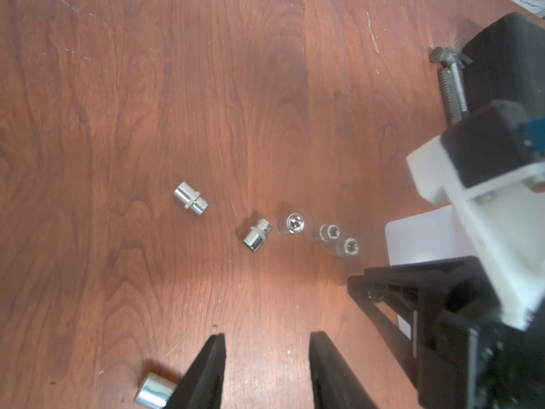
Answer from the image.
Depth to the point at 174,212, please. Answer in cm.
About 18.2 centimeters.
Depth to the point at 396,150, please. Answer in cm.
About 28.3 centimeters.
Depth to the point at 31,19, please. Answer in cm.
About 16.8 centimeters.
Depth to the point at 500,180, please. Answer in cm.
About 10.3 centimeters.
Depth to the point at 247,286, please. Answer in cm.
About 19.3 centimeters.
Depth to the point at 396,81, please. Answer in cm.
About 30.2 centimeters.
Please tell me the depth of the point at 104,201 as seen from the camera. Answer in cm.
Depth: 16.6 centimeters.
